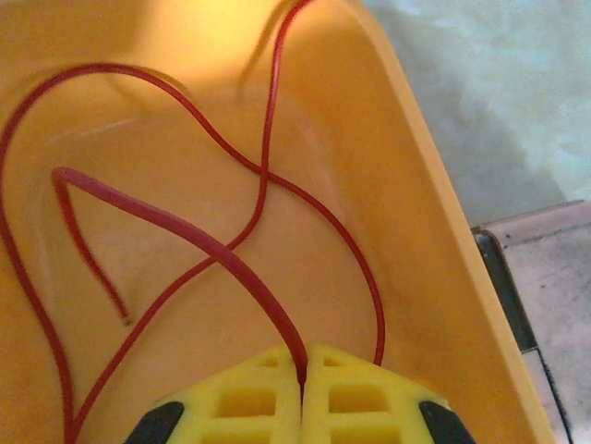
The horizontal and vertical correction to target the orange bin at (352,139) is 2.2cm to the right and 4.1cm up.
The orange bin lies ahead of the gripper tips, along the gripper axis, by 7.6cm.
